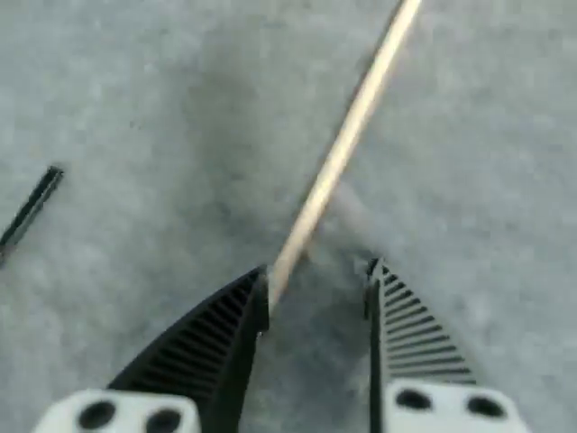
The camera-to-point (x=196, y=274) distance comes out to 158 mm.
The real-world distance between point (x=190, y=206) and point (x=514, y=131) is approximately 123 mm.
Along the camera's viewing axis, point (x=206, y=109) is 173 mm out.
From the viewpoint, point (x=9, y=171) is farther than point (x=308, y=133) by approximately 35 mm.
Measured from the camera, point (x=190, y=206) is 165 mm away.
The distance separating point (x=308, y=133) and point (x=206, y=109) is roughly 47 mm.
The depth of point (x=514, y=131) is 142 mm.
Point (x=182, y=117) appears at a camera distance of 175 mm.
